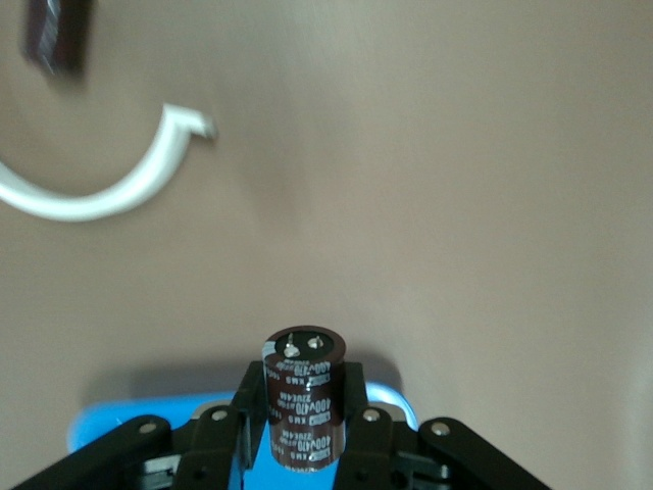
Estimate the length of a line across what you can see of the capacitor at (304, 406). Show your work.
Physical size ~ 5.1 cm
Endpoints: (304, 326), (304, 471)
Size in pixels = 471 - 326 = 145 px
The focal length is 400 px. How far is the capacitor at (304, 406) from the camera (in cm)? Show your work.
Depth = focal length * physical size / size in pixels = 400 * 5.1 / 145 = 14.1 cm
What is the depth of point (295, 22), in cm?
26.8
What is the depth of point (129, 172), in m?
0.286
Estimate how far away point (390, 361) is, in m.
0.318
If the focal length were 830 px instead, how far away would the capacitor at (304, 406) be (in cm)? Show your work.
Depth = focal length * physical size / size in pixels = 830 * 5.1 / 145 = 29.2 cm
